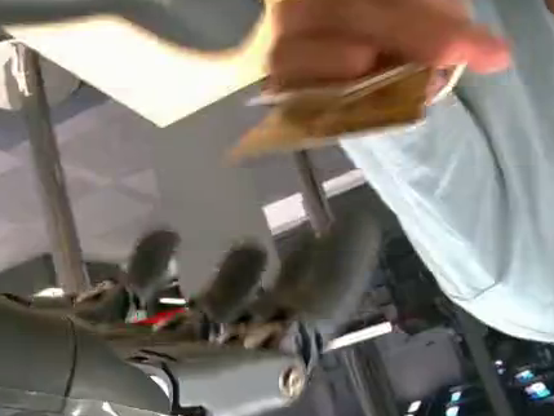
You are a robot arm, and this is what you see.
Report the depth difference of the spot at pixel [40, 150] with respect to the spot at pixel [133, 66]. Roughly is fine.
97 cm
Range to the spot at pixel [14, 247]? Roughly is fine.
292 cm
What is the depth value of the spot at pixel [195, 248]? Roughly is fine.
111 cm
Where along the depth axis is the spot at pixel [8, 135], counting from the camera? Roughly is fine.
197 cm
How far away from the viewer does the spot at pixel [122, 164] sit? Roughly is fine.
244 cm
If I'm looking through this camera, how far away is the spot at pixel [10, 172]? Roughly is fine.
221 cm
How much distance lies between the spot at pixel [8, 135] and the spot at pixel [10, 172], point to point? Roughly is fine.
29 cm
